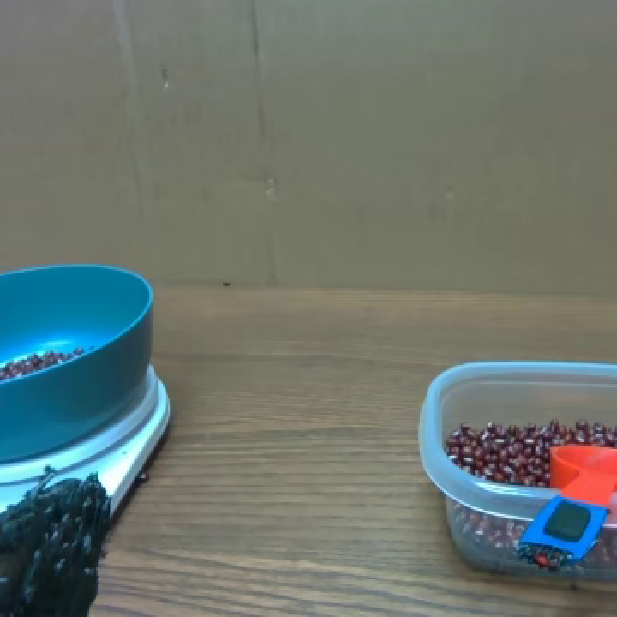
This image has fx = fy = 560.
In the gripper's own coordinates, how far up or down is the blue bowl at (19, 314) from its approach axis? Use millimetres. 105 mm down
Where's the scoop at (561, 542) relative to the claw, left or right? Right
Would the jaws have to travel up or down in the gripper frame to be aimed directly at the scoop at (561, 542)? Down
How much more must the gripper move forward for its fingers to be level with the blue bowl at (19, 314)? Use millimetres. Around 296 mm
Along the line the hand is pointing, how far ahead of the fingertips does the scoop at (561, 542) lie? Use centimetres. Around 7.5 cm
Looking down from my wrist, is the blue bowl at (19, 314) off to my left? Yes
